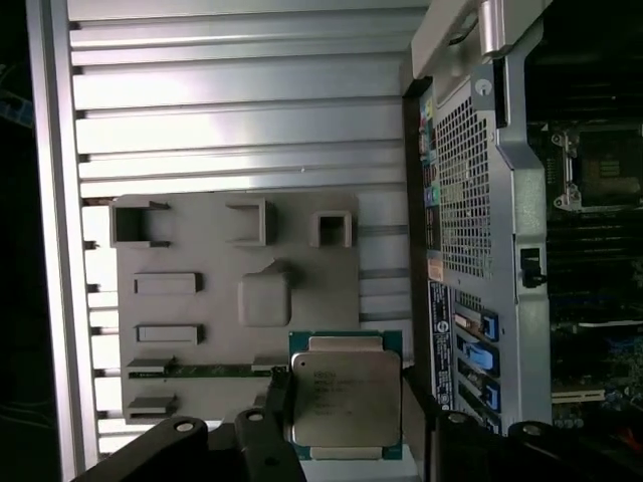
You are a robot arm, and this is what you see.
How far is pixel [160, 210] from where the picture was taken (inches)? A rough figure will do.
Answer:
14 inches.
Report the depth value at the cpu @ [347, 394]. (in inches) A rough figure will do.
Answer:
6 inches.
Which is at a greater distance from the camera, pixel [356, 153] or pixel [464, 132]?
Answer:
Pixel [356, 153].
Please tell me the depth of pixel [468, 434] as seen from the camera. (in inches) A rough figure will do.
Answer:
4 inches.
